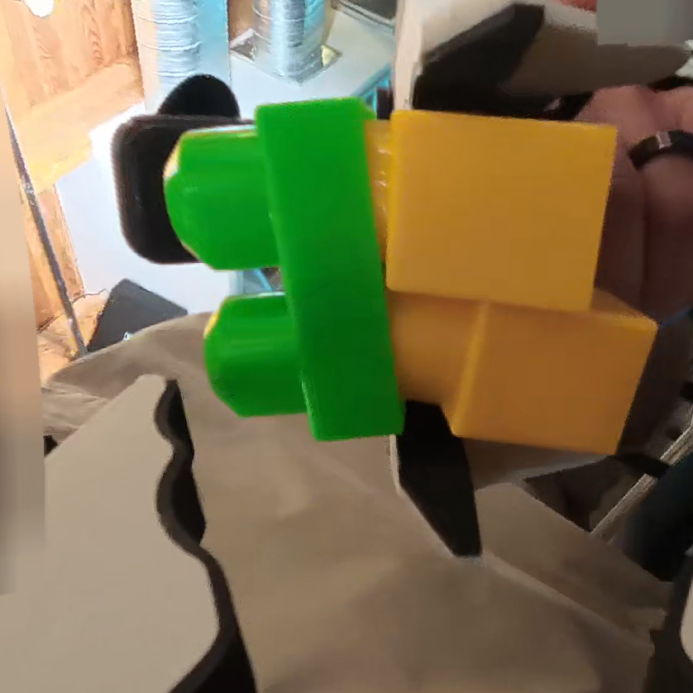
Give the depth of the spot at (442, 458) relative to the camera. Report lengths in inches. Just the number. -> 5.6
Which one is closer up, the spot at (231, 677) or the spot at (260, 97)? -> spot at (231, 677)
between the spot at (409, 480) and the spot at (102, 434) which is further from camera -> spot at (409, 480)
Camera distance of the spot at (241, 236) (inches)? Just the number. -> 5.2
